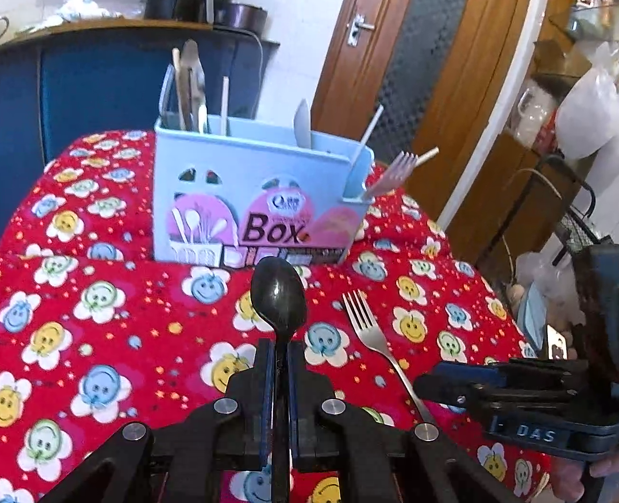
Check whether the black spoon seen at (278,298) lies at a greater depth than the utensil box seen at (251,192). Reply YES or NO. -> NO
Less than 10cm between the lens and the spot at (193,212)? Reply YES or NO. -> NO
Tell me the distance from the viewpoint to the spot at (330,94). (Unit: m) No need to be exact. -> 1.35m
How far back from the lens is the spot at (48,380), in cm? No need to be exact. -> 12cm
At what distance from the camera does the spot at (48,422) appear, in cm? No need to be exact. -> 10cm
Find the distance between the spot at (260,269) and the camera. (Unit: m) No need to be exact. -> 0.14m
